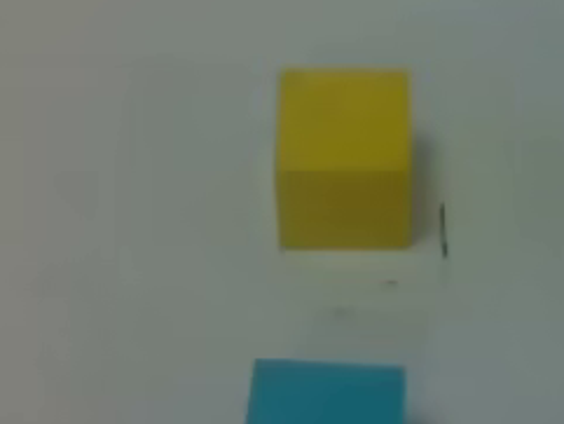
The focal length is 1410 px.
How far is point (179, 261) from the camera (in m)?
0.432
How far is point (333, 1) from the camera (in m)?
0.506
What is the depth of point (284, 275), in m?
0.431
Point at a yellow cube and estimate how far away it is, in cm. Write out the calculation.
Position in the image: (345, 115)
Edges: (344, 71), (344, 247)
Apparent span = 247 - 71 = 176 px
True span ≈ 5.4 cm
Distance = focal length · true span / apparent span = 1410 · 5.4 / 176 = 43.3 cm
